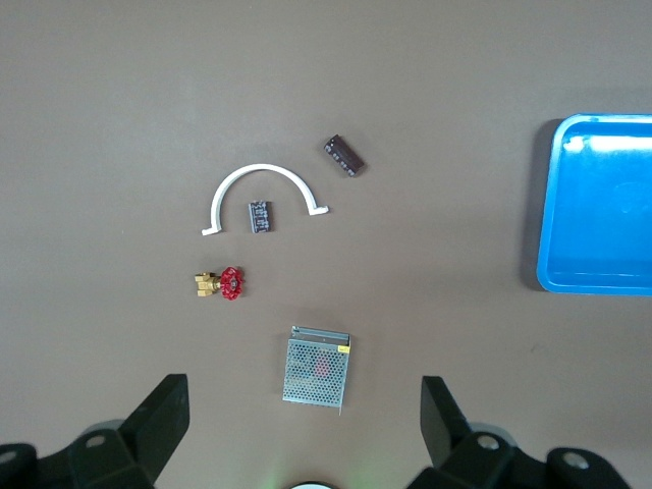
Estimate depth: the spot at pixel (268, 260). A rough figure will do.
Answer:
645 mm
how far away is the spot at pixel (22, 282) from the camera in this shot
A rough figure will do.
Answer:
672 mm
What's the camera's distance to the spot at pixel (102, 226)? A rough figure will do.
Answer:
648 mm
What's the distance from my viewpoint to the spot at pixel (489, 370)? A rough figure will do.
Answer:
662 mm
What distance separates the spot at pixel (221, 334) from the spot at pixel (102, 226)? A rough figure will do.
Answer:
266 mm
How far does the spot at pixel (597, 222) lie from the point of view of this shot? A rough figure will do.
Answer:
605 mm
